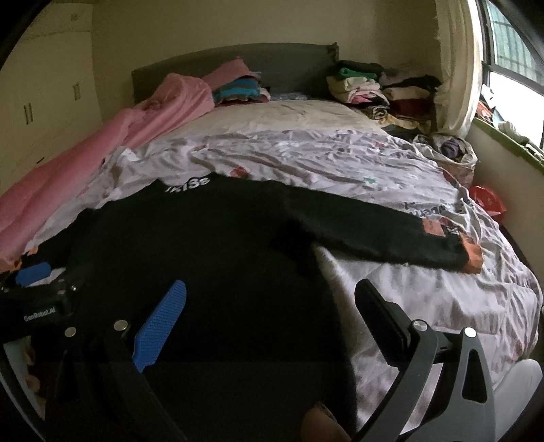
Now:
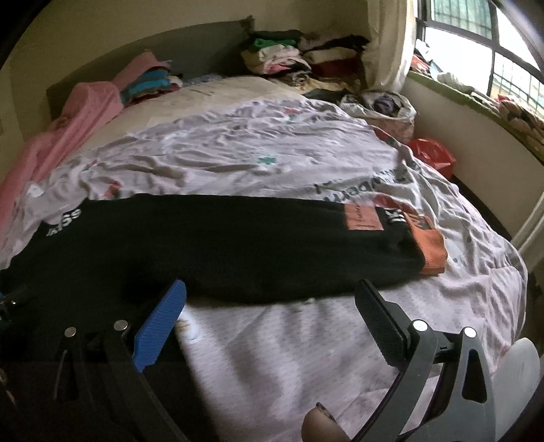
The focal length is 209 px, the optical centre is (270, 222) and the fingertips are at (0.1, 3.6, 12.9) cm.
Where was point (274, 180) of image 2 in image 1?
[377, 194]
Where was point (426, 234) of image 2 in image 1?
[471, 245]
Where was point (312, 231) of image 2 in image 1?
[405, 228]
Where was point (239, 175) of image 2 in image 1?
[352, 186]
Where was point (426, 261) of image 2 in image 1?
[469, 259]
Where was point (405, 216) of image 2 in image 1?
[459, 232]
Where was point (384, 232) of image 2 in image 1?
[446, 238]
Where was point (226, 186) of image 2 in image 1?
[345, 191]
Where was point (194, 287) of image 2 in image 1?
[339, 244]
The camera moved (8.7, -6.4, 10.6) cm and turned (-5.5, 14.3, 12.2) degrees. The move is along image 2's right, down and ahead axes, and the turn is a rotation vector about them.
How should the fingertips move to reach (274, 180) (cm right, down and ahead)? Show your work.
Same point in image 1: (377, 194)
Lens distortion: too large to triangulate
Depth by eye ~ 28.3 cm
Right of the camera ~ 0.5 cm
Down from the camera ~ -5.9 cm
Offset = (right, down, depth) - fingertips = (0.5, -5.9, 28.3) - (0.1, 3.6, 12.9) = (0.4, -9.5, 15.4) cm
Would closing now pinch that exact spot? no
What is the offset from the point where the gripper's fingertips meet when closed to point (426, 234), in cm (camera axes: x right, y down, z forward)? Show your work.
Same point in image 1: (471, 245)
Lens distortion: too large to triangulate
Depth by eye ~ 19.0 cm
Right of the camera ~ 17.9 cm
Down from the camera ~ 1.3 cm
Offset = (right, down, depth) - fingertips = (17.9, 1.3, 19.0) - (0.1, 3.6, 12.9) = (17.8, -2.3, 6.1) cm
Would closing now pinch that exact spot? no
